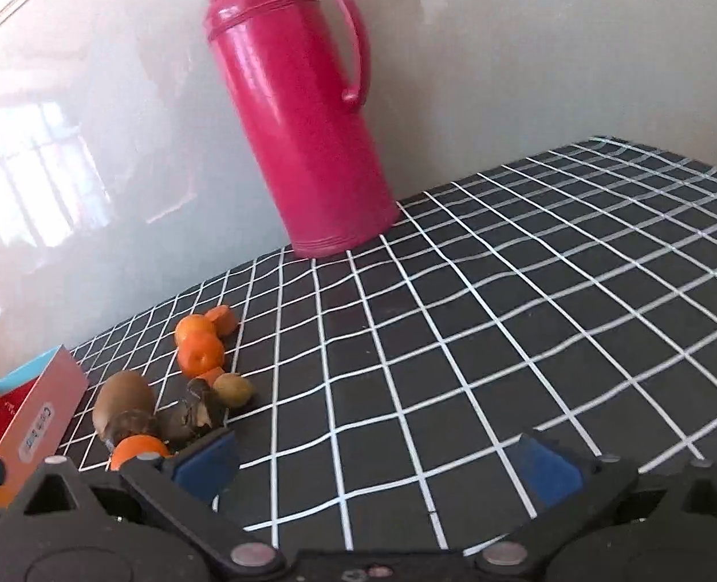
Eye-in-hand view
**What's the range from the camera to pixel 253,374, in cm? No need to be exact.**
Roughly 31 centimeters

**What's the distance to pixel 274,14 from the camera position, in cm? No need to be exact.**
Roughly 35 centimeters

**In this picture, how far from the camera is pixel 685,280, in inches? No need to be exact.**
Roughly 9 inches

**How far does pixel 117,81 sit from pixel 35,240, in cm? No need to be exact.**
Roughly 26 centimeters

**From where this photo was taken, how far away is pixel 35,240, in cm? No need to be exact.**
Roughly 51 centimeters

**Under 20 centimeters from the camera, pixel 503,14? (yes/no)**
No

